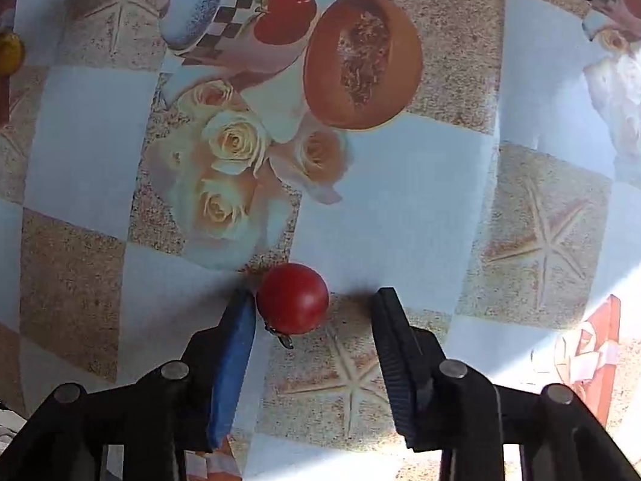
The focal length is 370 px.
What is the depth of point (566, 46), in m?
0.116
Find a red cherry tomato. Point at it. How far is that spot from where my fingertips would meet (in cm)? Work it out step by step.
Where the fingertips would meet: pixel (315, 309), depth ≈ 12.9 cm
Red cherry tomato: pixel (292, 294), depth ≈ 11.0 cm
Forward = object depth - fingertip depth = 11.0 - 12.9 = -1.9 cm
Right of the fingertips ≈ -0.7 cm
Down from the fingertips ≈ -1.0 cm
Total distance = sqrt(forward^2 + right^2 + down^2) = sqrt((-1.9)^2 + (-0.7)^2 + (-1.0)^2) = 2.3 cm
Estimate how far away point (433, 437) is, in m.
0.065
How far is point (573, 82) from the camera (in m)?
0.117
